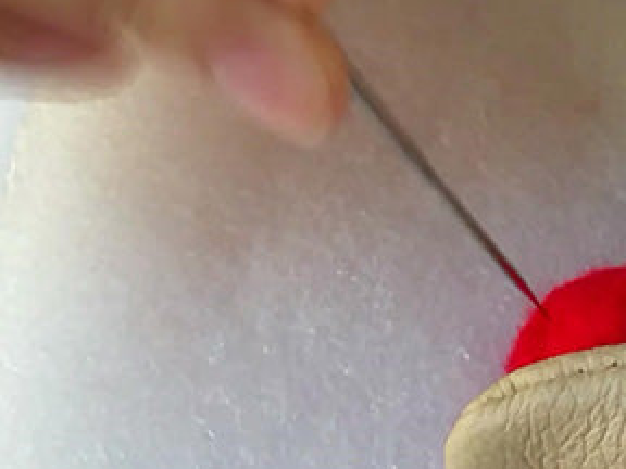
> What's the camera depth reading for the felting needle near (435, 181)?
24 cm
